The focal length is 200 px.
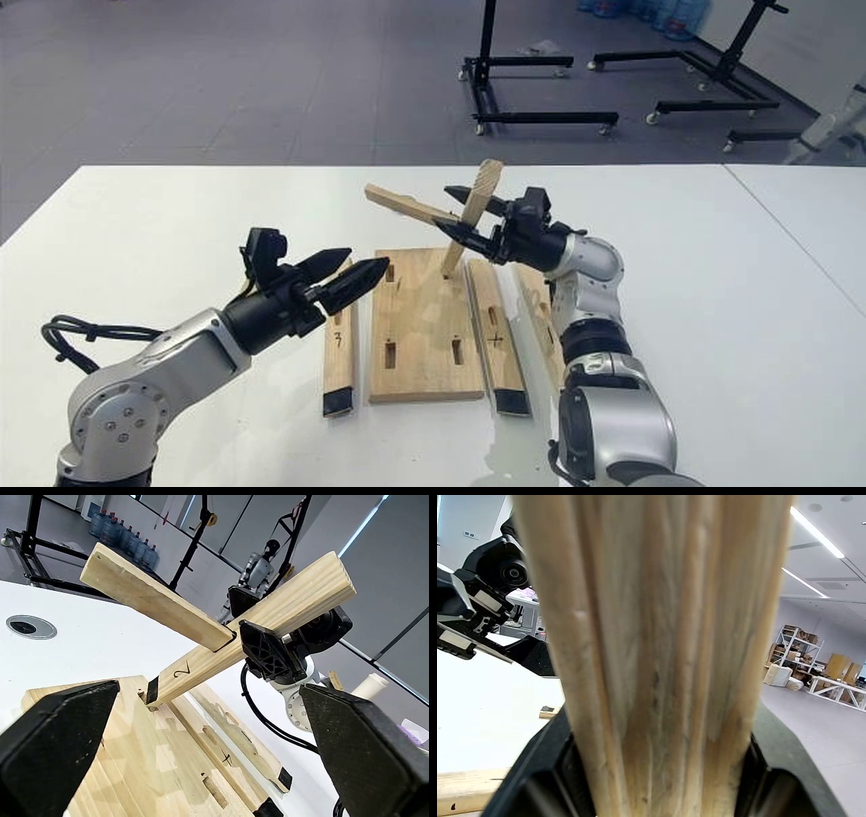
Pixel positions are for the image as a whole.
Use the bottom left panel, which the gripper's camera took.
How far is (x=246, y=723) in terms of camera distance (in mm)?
421

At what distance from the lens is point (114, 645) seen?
37.7 centimetres

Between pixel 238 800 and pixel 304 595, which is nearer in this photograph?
pixel 304 595

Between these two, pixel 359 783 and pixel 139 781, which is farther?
pixel 139 781

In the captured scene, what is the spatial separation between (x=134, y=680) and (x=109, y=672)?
5.6 cm

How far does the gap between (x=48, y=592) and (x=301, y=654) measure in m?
0.467

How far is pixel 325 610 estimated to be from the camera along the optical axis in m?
0.180

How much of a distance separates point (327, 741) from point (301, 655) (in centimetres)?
20.3

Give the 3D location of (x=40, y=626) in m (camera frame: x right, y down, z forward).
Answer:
(-0.267, -0.069, 0.312)

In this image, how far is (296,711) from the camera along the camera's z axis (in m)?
0.323

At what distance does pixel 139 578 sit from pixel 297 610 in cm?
13.4

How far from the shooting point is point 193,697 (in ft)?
1.254

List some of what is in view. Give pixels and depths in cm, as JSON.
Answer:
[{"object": "round grommet", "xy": [27, 626], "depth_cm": 29.7}]

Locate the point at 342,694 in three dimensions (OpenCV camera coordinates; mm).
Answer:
(46, 9, 73)

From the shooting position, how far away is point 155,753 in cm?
22.2

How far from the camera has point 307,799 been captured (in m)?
0.347

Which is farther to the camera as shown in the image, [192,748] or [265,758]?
[265,758]

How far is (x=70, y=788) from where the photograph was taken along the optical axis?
0.067 metres
